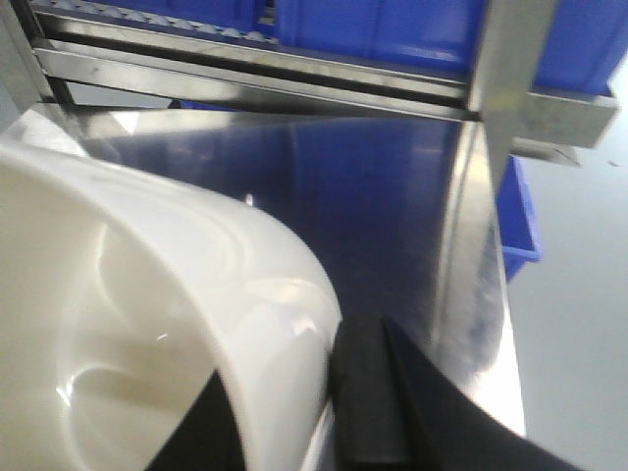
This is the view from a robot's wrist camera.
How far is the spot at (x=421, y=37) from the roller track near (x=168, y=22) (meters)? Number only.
0.347
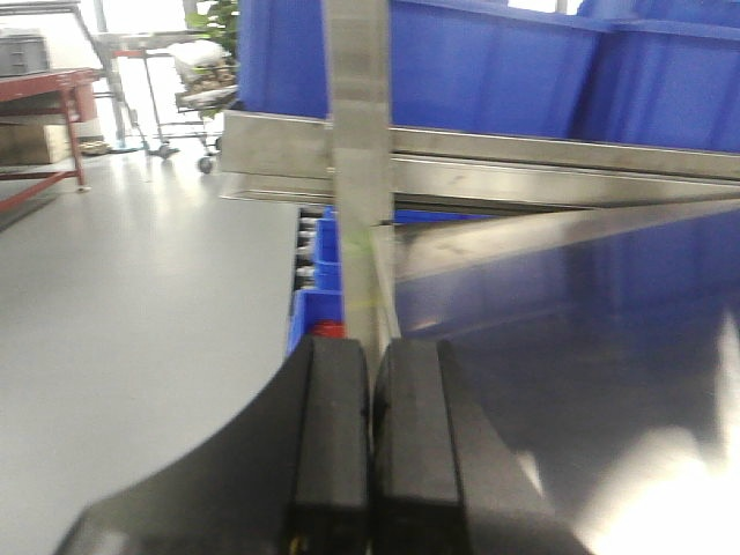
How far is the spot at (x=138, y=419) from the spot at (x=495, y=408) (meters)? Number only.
1.286
